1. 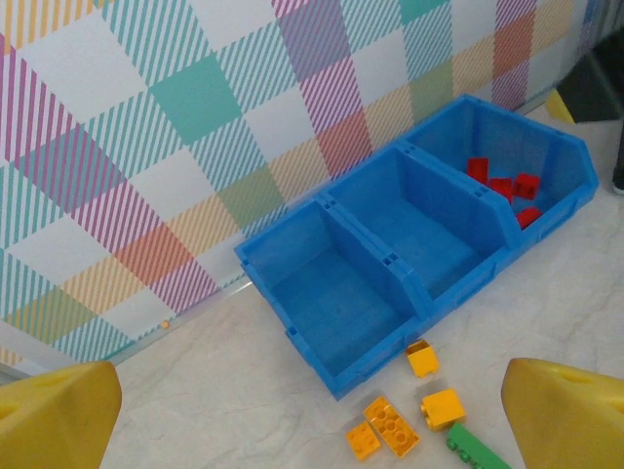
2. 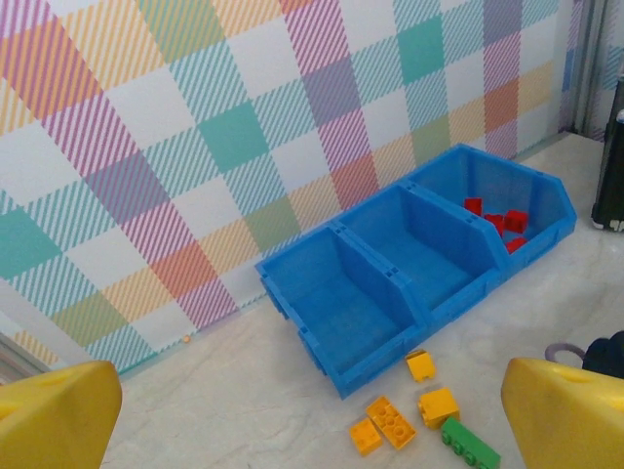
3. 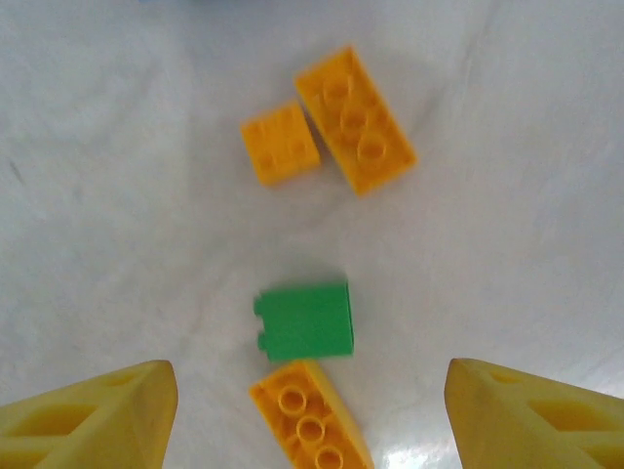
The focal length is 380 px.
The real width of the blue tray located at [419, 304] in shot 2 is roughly 24.8 centimeters.
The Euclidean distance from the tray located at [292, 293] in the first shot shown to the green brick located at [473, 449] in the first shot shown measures 32.1 centimeters.
